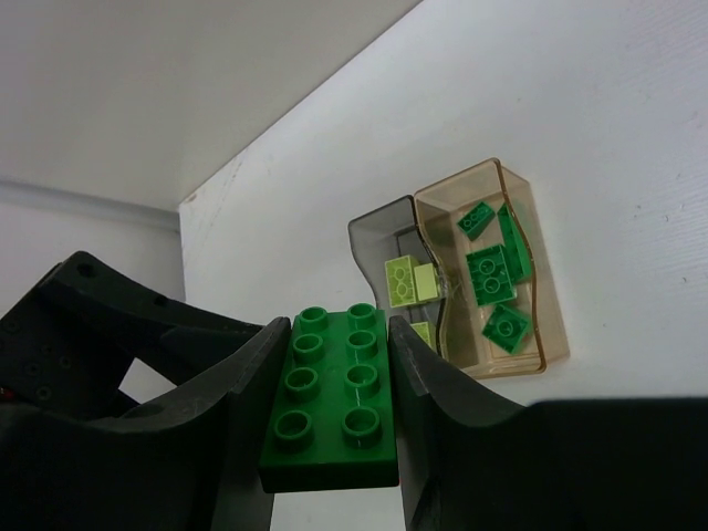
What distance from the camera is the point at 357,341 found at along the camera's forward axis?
0.431 ft

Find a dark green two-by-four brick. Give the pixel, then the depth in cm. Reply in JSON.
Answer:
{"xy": [332, 398], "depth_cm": 11.0}

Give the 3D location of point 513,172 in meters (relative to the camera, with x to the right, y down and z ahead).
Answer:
(0.138, -0.085, 0.382)

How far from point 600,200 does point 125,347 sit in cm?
33.2

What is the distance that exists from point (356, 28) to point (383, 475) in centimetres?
50.6

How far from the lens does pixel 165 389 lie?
825mm

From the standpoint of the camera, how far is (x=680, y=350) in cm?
29.2

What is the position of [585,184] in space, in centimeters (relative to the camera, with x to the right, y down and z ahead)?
(18.0, -6.6, 34.0)

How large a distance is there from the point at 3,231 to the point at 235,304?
41.6 centimetres

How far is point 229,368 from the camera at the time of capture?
0.10m

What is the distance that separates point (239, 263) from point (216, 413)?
629 millimetres

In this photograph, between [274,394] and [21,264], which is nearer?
[274,394]

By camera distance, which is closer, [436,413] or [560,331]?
[436,413]

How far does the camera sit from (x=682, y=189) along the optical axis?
29.7 cm

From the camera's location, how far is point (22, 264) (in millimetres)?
723

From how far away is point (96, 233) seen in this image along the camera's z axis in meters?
0.83

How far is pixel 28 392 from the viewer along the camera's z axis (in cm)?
15.4

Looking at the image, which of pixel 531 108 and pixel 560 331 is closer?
pixel 560 331
